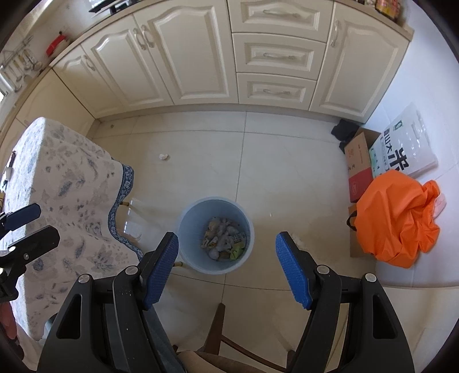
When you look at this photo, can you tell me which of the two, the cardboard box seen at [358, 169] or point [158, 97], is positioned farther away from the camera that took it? Point [158, 97].
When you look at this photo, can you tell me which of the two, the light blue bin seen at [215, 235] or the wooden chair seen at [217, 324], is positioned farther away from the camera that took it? The light blue bin.
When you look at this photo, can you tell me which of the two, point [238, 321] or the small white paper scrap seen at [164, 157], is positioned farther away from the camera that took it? The small white paper scrap seen at [164, 157].
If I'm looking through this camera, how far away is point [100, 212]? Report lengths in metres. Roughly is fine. Around 0.31 m.
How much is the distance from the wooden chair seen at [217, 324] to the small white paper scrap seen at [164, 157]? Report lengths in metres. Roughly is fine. Around 0.85 m.
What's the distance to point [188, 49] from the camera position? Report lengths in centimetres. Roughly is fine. Around 60 cm.
